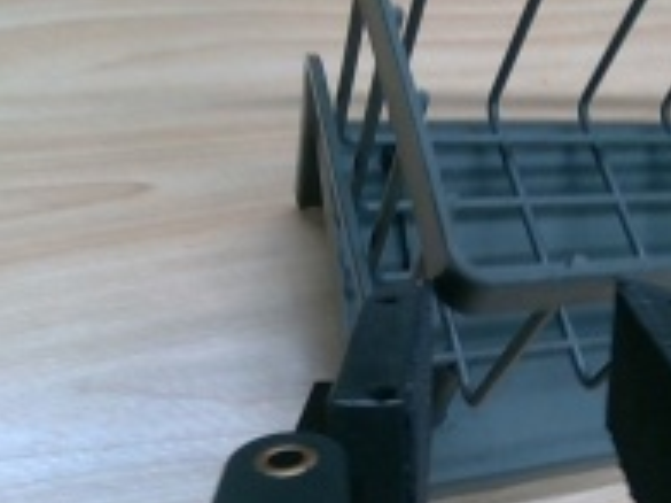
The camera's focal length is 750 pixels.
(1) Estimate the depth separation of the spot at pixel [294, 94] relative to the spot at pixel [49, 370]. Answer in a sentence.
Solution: The spot at pixel [294, 94] is more remote from the camera than the spot at pixel [49, 370] by 6.2 cm.
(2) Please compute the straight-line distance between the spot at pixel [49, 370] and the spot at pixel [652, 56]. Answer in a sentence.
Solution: The direct distance between the spot at pixel [49, 370] and the spot at pixel [652, 56] works out to 25.0 cm.
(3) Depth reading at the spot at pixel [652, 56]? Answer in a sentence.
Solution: The camera is separated from the spot at pixel [652, 56] by 29.6 cm.
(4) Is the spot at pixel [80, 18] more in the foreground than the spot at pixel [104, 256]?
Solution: No
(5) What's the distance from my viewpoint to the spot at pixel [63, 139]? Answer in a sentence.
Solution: The distance from the camera to the spot at pixel [63, 139] is 22.8 cm.
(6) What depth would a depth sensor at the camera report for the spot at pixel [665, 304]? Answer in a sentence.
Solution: The spot at pixel [665, 304] lies at roughly 8.9 cm from the camera.
